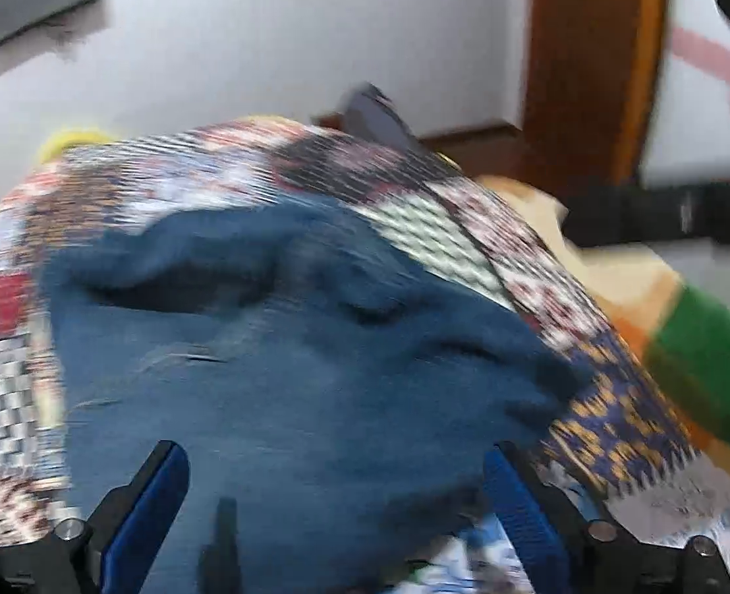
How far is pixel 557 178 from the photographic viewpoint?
70.96 inches

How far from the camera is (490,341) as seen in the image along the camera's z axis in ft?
0.63

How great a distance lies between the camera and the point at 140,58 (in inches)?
41.06

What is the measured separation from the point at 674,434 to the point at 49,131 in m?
1.64

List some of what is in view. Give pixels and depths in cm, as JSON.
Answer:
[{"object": "patchwork bed cover", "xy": [619, 387], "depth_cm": 25.6}]

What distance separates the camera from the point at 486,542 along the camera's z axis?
173mm

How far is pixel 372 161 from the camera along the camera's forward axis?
0.52 metres

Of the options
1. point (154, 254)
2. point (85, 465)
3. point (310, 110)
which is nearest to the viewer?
point (85, 465)

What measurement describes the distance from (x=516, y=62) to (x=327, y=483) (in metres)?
2.37

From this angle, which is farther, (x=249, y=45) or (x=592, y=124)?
(x=592, y=124)

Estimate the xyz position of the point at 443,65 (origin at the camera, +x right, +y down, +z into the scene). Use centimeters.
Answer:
(39.2, -113.1, 172.4)

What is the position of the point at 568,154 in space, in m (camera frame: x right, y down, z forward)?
(1.066, -0.760, 1.840)

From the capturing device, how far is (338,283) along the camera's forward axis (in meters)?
0.21

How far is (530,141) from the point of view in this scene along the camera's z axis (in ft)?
6.71

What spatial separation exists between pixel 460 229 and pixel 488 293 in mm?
91

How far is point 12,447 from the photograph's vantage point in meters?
0.24

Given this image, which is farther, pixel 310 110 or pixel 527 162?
pixel 527 162

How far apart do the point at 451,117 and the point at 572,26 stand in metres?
0.84
